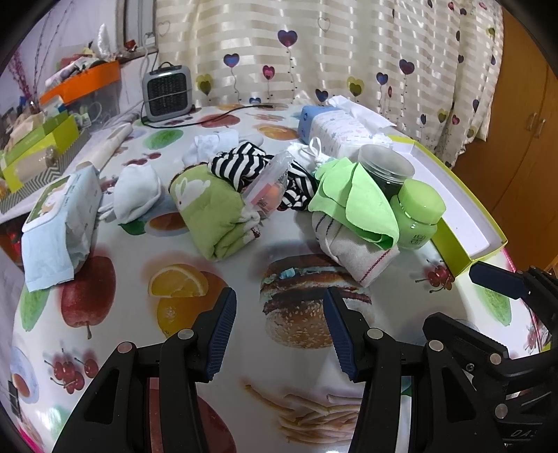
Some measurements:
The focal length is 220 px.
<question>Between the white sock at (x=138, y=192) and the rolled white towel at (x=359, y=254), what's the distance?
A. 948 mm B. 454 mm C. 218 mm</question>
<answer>C. 218 mm</answer>
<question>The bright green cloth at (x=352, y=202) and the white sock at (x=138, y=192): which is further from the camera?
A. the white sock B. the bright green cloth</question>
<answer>A. the white sock</answer>
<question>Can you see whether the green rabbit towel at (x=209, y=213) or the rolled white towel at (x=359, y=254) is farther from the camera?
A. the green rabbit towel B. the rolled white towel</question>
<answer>A. the green rabbit towel</answer>
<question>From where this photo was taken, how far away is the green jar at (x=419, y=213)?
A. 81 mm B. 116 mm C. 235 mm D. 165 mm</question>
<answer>D. 165 mm</answer>
